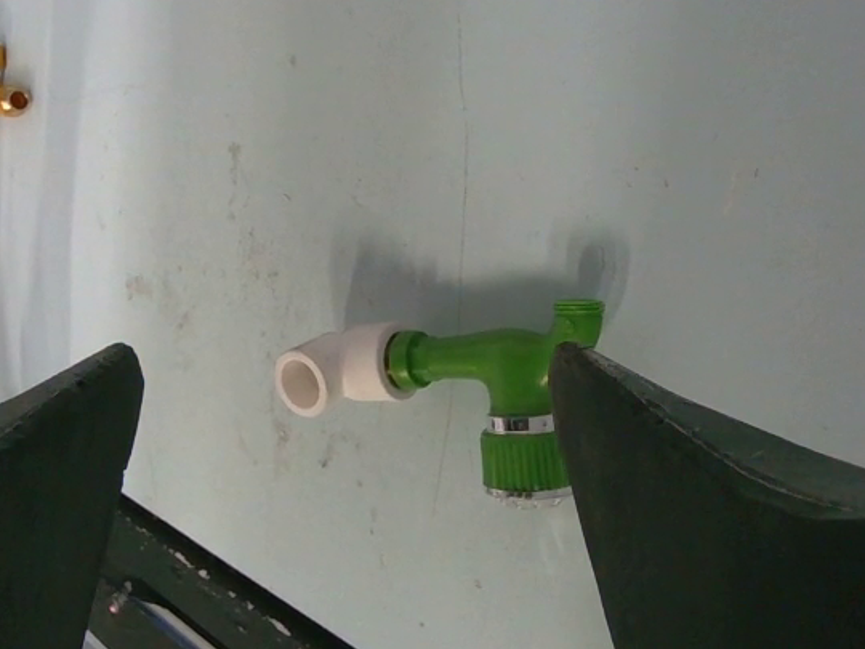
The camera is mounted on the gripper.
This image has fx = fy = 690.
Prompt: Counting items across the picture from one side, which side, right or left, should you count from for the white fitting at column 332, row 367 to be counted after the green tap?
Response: right

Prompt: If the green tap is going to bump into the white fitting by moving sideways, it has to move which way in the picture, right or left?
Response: left

